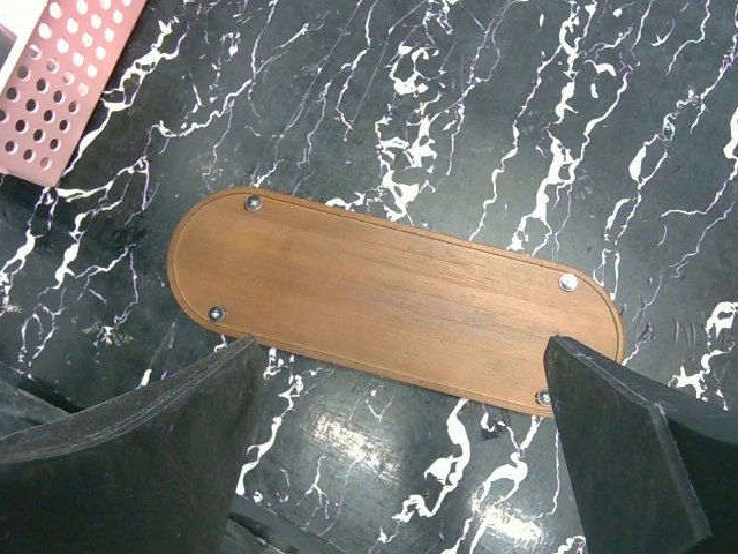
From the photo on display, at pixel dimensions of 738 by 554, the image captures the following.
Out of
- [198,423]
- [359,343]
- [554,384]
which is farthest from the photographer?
[359,343]

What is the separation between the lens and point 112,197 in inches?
15.20

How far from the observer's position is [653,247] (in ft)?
1.13

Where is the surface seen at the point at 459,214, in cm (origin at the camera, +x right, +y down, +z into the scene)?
(6.6, -4.6, 36.0)

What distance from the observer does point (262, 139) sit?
38.1 centimetres

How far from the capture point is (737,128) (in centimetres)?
35.0

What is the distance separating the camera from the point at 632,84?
0.36 meters

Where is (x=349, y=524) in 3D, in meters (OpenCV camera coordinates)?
(-0.012, 0.168, 0.339)

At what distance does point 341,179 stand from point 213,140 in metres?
0.10

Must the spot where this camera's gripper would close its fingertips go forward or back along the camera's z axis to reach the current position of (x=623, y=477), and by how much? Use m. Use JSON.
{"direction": "back", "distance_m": 0.056}

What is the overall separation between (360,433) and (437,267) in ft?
0.42

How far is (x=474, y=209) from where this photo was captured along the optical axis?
0.36 m

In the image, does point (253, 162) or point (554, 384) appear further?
point (253, 162)

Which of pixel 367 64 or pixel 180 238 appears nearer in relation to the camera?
pixel 180 238

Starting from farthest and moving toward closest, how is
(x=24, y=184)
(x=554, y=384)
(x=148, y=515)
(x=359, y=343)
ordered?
(x=24, y=184)
(x=359, y=343)
(x=554, y=384)
(x=148, y=515)

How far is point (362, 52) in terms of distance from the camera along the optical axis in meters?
0.38

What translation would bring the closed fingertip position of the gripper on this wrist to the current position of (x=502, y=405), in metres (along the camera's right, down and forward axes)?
(0.081, 0.063, 0.165)

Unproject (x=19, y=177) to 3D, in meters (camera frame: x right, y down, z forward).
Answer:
(-0.238, -0.068, 0.361)

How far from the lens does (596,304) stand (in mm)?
316

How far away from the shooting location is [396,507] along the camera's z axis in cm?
33.8

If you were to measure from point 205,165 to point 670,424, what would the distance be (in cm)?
36.5

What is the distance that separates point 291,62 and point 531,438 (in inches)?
12.87

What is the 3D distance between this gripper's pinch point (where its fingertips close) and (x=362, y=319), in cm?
18.1

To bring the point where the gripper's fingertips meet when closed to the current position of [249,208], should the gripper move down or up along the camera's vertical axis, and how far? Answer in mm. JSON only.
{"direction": "up", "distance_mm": 65}

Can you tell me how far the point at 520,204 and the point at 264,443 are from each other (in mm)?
248

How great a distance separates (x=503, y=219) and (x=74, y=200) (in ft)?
1.04
